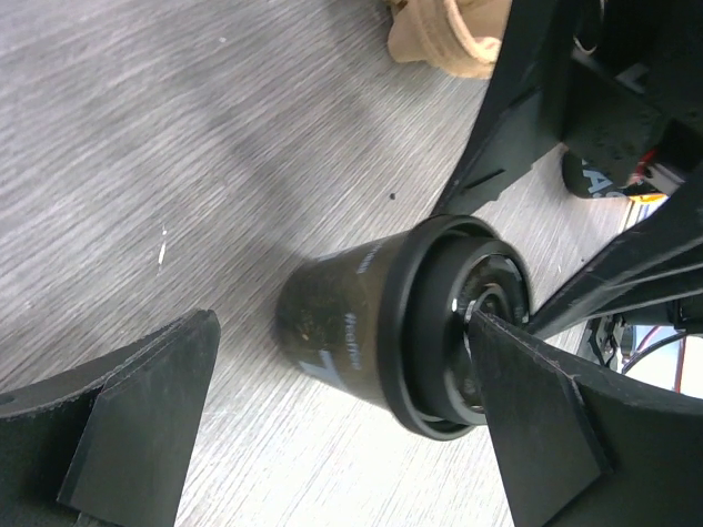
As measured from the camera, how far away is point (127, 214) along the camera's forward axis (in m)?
0.183

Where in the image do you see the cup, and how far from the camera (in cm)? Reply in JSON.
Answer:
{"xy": [351, 330], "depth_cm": 16.4}

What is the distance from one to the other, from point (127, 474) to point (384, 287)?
91 mm

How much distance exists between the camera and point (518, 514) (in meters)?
0.108

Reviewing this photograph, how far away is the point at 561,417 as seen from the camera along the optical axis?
0.282 feet

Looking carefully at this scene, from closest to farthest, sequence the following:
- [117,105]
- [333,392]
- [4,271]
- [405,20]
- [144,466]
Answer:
1. [144,466]
2. [4,271]
3. [117,105]
4. [333,392]
5. [405,20]

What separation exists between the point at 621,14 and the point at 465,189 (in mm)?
82

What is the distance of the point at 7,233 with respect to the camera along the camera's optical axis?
0.155m

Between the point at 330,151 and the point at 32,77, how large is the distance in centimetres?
14.6

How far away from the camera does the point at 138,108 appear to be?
0.619 feet

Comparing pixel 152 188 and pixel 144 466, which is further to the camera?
pixel 152 188

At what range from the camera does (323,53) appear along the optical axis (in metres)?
0.262

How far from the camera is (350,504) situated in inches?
10.07

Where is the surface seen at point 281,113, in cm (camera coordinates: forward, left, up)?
(23.9, 3.8, 8.2)

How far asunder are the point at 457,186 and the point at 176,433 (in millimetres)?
143

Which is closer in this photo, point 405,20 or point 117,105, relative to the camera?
point 117,105

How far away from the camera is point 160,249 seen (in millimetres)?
192

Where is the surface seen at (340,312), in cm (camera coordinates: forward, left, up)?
(17.2, 0.4, -1.9)
